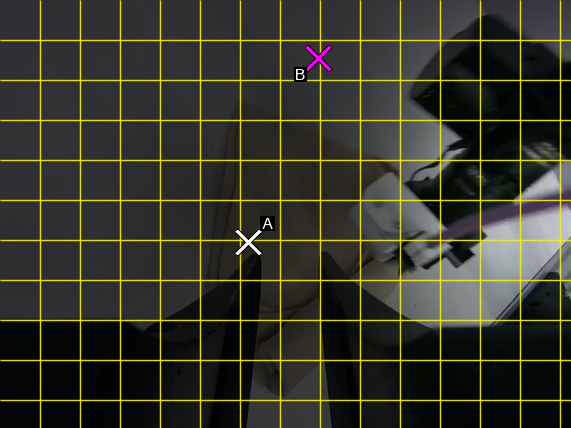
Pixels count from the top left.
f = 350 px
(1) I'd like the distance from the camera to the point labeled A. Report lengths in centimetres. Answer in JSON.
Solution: {"result_cm": 32.4}
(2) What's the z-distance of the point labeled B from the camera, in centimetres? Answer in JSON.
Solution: {"result_cm": 39.8}
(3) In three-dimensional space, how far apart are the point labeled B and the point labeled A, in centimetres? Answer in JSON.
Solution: {"result_cm": 22.9}
